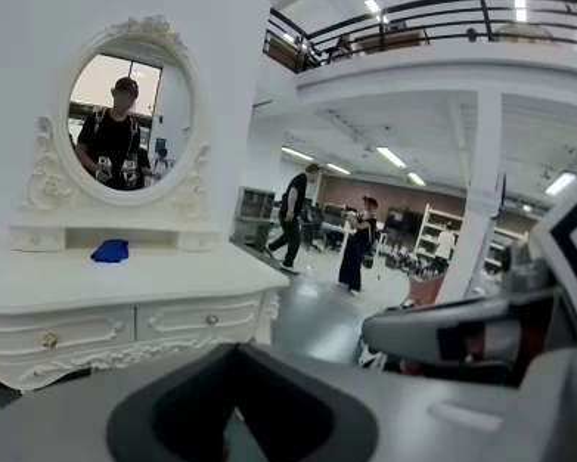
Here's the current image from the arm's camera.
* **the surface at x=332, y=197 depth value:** 575 cm.
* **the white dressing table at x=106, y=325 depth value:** 36 cm.
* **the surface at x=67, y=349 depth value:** 29 cm.
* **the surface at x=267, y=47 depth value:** 251 cm.
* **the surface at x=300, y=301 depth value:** 237 cm.
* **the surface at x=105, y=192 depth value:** 56 cm.
